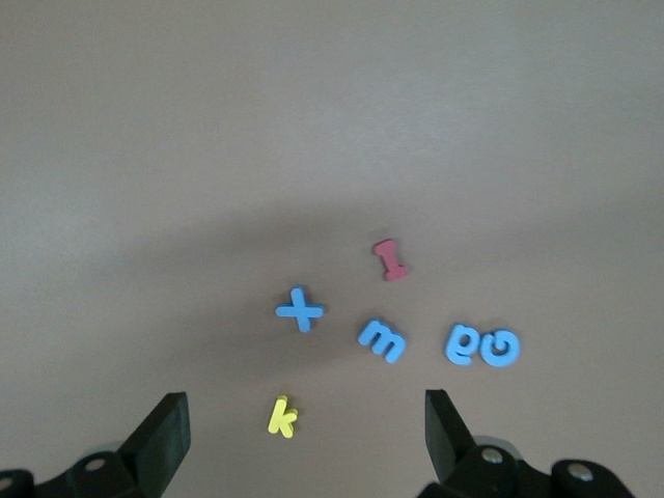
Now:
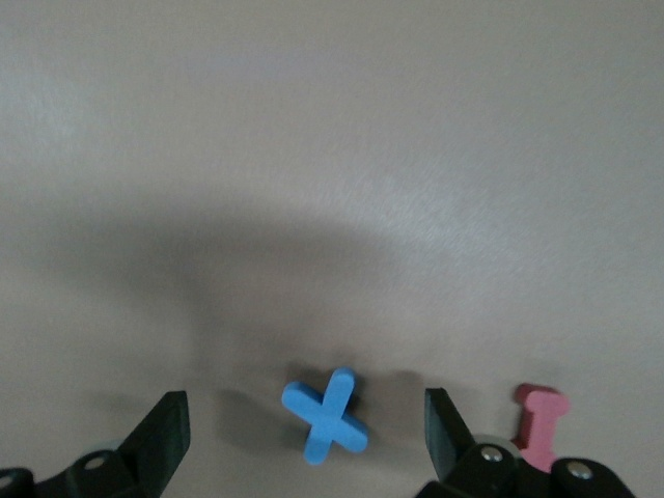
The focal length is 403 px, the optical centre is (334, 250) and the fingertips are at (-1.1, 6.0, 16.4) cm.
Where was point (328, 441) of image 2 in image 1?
[306, 319]
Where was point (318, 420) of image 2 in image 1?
[297, 313]
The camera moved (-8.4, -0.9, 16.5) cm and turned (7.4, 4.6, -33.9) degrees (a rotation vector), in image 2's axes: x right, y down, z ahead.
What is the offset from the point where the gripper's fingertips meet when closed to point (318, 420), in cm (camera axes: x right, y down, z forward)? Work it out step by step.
Match in image 1: (297, 313)
Lens distortion: small
Without the rotation = (297, 313) rotated by (-7.4, -4.6, 33.9) degrees = (219, 323)
Shift in x = 219 - 318 = -99 px
Pixels from centre = 219 - 334 = -115 px
Depth = (focal length * move right - pixels from centre * move ahead) / shift = (403 * (-8.4) - (-115) * 16.5) / (-99) = (-3385.2 - (-1897.5)) / (-99) = -1487.7 / (-99) = 15.0 cm
Right of the camera = (x - centre x) * depth / focal length = (318 - 334) * 15.0 / 403 = -0.6 cm
Down from the camera = (y - centre y) * depth / focal length = (420 - 250) * 15.0 / 403 = 6.3 cm
From the fingertips = (right, down, depth) - fingertips = (-0.6, 6.3, 15.0) - (-1.1, 6.0, 16.4) = (0.5, 0.3, -1.4) cm
Is that point where the fingertips would close? yes
